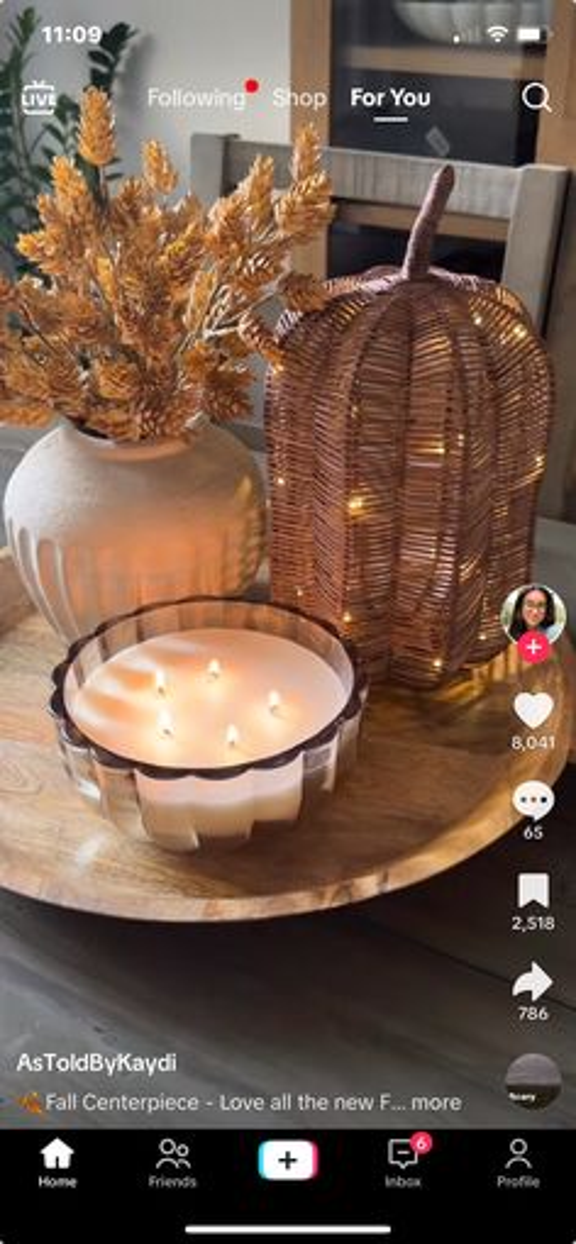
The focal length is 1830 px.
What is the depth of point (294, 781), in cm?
107.4
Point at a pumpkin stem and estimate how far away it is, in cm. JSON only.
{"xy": [428, 225], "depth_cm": 115.3}
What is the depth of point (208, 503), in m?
1.24
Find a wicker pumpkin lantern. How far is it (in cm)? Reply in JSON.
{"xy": [408, 462], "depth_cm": 117.4}
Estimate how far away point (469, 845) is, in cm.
110.6
